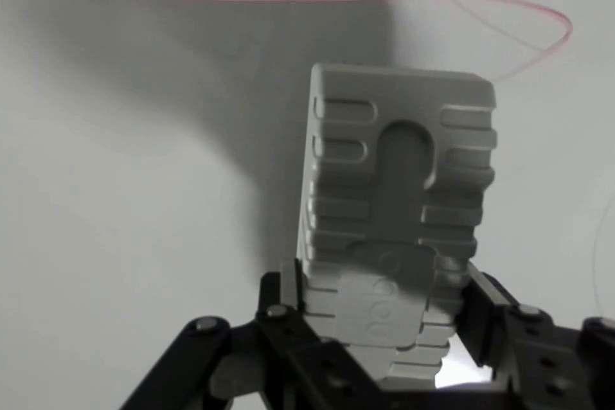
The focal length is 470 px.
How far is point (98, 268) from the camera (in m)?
0.273
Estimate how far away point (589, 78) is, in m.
0.221
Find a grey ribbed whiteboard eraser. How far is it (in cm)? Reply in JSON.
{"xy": [400, 145], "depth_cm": 13.7}
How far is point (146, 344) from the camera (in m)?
0.288
